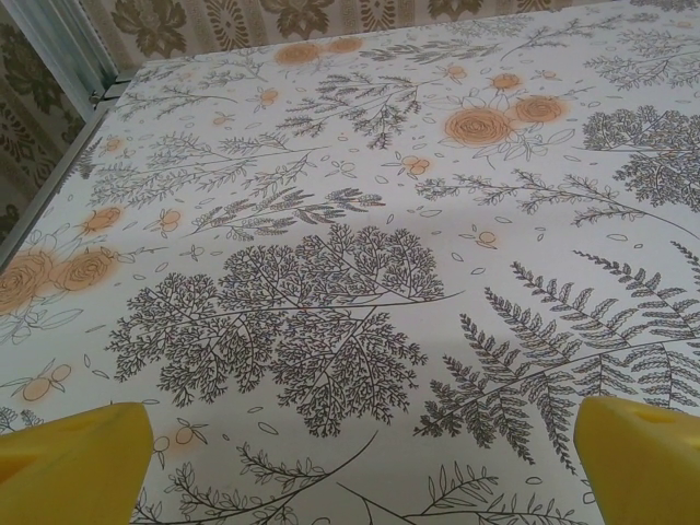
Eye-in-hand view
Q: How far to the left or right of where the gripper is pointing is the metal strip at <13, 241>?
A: left: 0.215 m
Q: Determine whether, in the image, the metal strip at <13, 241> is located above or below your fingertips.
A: above
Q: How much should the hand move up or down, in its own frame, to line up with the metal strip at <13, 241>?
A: down: 0.031 m
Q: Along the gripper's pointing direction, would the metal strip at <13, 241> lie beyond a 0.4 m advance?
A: no
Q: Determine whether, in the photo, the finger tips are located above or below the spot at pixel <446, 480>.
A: above
